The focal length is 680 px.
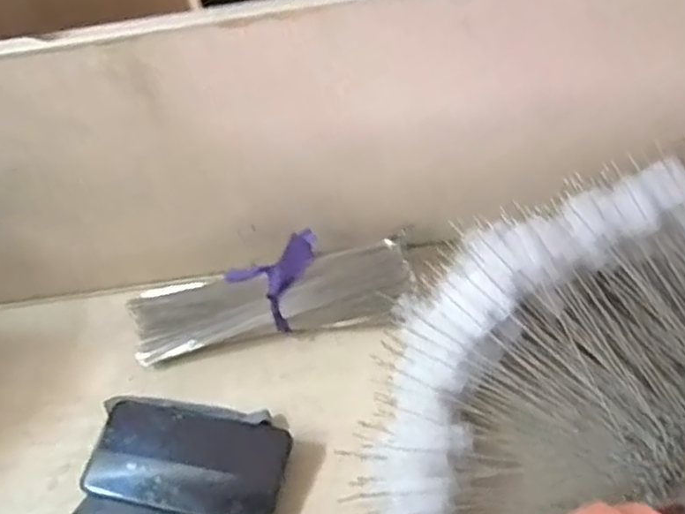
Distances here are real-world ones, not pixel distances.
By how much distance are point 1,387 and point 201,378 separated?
0.198 metres

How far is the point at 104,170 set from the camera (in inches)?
24.02

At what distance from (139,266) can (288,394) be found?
21.1 cm

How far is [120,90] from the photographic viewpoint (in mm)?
548

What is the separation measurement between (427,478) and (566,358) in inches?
5.64

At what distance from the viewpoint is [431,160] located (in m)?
0.590

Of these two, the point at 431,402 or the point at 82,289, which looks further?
the point at 82,289

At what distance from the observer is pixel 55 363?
672 mm

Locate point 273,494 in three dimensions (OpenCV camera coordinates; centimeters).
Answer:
(-5.3, 18.2, 52.8)

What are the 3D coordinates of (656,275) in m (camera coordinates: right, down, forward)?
(0.266, 0.016, 0.558)

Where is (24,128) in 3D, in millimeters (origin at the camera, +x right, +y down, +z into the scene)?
(-258, -105, 573)

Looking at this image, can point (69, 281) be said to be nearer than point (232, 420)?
No

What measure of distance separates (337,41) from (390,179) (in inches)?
5.34

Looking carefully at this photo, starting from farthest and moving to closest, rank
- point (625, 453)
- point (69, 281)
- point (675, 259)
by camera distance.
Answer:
point (69, 281), point (675, 259), point (625, 453)

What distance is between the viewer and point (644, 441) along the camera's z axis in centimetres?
50.0

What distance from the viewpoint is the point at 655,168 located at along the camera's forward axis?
1.883 feet

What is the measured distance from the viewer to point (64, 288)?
0.702 meters

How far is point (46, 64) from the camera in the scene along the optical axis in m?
0.527

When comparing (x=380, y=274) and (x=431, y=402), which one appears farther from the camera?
(x=380, y=274)

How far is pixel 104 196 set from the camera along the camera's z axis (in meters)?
0.633

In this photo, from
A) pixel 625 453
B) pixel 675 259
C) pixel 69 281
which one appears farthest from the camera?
pixel 69 281

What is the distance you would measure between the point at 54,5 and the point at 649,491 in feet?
4.469

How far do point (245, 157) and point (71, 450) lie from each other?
0.289 m
